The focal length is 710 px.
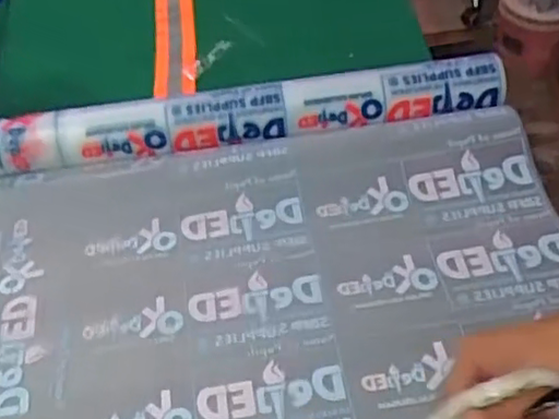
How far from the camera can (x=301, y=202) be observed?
0.74 metres

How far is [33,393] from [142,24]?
2.626 ft

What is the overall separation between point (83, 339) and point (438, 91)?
0.46m

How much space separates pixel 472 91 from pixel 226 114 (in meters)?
0.28

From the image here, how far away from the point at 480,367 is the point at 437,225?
28.3cm

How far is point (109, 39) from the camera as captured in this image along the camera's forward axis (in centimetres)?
130.4

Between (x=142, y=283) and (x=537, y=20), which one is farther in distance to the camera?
(x=537, y=20)

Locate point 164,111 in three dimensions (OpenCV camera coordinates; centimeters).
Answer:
(-12.8, -10.8, 78.5)

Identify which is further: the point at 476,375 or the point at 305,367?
the point at 305,367

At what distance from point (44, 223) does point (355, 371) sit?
36.5 cm

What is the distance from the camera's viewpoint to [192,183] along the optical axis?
2.511 ft

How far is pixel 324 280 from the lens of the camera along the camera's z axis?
684mm

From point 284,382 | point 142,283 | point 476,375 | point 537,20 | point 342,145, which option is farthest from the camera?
point 537,20

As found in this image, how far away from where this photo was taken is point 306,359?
0.63m

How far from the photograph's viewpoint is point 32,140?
776 mm

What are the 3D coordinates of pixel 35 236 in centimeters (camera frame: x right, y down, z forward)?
(-25.7, 2.8, 74.3)

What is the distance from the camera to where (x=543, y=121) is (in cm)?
203.7

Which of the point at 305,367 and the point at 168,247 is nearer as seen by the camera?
the point at 305,367

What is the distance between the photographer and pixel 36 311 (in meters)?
0.68

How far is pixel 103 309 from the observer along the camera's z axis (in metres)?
0.68

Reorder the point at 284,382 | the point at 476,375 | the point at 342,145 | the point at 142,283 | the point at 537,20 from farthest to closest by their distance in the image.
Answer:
the point at 537,20 → the point at 342,145 → the point at 142,283 → the point at 284,382 → the point at 476,375

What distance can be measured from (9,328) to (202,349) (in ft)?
0.62

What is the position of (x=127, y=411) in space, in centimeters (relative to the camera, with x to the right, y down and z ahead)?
(-13.1, 17.4, 61.0)
